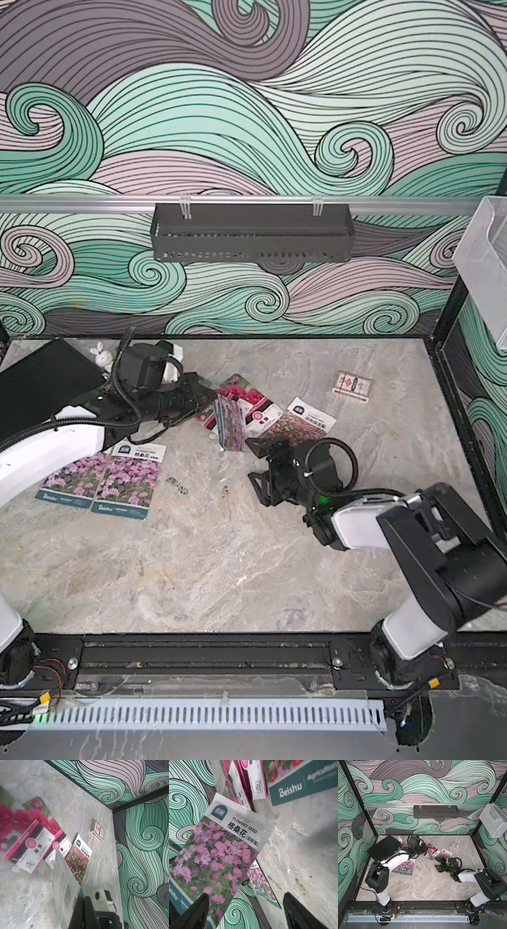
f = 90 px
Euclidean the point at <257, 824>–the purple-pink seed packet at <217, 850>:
0.066m.
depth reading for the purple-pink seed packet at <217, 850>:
0.133m.
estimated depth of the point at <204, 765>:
0.361m.
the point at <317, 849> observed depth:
0.104m.
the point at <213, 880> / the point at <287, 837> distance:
0.116m.
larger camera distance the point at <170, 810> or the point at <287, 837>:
The point at <170, 810>.
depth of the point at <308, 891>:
0.141m.
